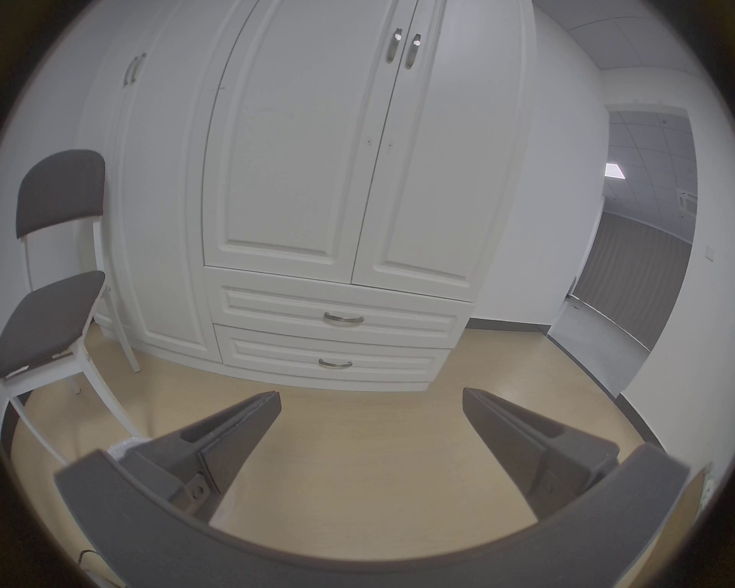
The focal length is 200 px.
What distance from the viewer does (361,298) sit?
1.733 feet

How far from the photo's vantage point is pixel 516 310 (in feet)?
4.55

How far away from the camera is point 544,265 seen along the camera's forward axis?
1225 millimetres

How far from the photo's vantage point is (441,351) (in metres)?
0.67

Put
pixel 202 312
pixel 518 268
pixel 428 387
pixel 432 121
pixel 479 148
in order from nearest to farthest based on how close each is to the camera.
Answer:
1. pixel 432 121
2. pixel 479 148
3. pixel 202 312
4. pixel 428 387
5. pixel 518 268

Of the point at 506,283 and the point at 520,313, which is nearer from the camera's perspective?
the point at 506,283

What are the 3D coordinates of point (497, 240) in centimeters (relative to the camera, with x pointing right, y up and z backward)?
(37.6, 15.6, -50.2)

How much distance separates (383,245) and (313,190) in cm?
20.7

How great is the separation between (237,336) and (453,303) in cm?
67.4

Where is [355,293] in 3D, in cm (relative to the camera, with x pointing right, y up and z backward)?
(-3.4, 0.2, -51.9)

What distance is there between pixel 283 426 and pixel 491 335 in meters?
1.48

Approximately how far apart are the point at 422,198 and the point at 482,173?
0.18 meters

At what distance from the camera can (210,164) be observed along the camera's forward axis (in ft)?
1.08

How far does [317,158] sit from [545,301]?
79.24 inches

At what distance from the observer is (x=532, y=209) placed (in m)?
1.01

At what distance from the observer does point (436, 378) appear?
0.88 meters

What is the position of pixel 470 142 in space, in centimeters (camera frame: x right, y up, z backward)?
(25.0, 37.1, -37.7)

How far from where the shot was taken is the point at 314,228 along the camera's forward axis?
440 millimetres

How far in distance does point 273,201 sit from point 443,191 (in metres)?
0.40

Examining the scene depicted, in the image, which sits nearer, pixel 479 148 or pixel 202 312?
pixel 479 148

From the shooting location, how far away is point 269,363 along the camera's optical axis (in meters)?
0.60

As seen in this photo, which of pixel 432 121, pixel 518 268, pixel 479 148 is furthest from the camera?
pixel 518 268

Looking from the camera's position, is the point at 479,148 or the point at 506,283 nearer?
the point at 479,148
